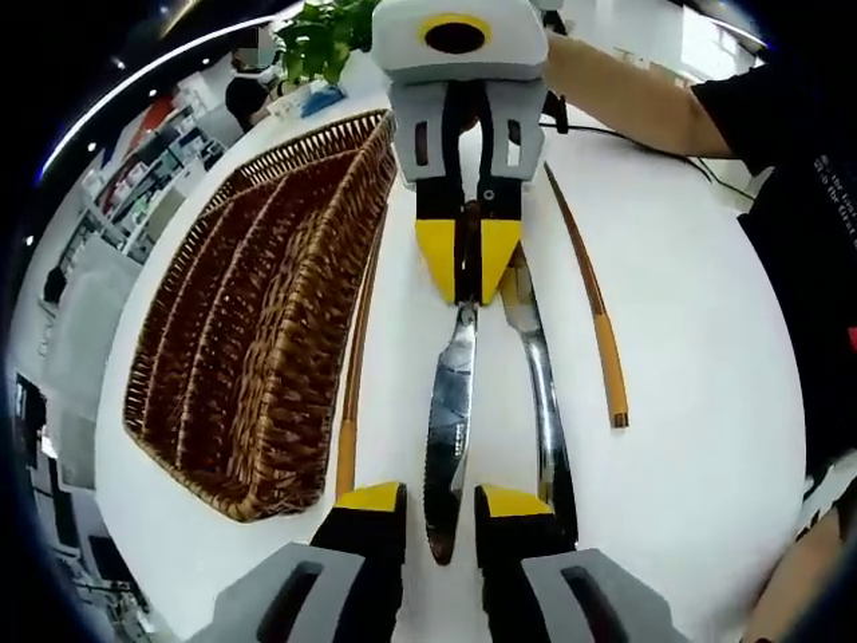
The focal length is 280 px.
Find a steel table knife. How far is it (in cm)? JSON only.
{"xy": [447, 442], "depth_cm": 12.5}
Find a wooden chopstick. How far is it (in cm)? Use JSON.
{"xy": [613, 381], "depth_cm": 12.1}
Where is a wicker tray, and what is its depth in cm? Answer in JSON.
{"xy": [230, 398], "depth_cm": 15.4}
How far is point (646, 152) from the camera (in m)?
0.197
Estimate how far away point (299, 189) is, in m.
0.202
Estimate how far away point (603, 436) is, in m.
0.116
